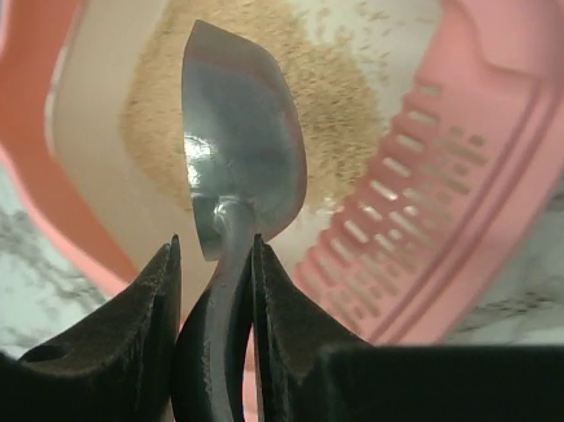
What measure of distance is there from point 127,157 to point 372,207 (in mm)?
292

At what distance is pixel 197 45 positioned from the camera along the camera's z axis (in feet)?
0.591

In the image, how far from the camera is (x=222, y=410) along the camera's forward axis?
0.109m

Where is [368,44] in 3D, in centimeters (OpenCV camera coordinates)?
(5.7, -11.0, 33.7)

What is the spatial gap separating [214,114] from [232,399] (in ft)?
0.304

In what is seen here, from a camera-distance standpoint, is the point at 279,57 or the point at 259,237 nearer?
the point at 259,237

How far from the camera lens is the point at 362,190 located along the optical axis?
0.250 meters

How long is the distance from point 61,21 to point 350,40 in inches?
8.75

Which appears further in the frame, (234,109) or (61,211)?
(61,211)

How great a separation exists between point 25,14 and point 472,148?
0.315m

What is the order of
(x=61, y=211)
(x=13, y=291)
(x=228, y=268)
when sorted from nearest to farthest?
(x=228, y=268)
(x=61, y=211)
(x=13, y=291)

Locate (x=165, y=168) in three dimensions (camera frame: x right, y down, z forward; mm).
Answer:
(-102, -37, 435)

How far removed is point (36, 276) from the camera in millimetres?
595

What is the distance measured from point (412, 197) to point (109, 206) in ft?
0.867

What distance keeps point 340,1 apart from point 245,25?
0.268 ft

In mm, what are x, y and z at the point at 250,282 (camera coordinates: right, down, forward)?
(-9, 19, 137)

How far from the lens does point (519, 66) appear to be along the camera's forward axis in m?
0.196

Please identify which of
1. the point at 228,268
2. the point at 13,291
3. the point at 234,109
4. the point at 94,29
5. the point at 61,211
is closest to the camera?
the point at 228,268

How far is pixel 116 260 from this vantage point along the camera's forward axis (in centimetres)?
33.5

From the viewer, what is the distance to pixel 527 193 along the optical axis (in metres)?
0.206

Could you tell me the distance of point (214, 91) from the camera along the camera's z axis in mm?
169

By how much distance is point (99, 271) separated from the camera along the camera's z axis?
311 mm

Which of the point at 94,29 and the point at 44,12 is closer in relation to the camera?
the point at 44,12
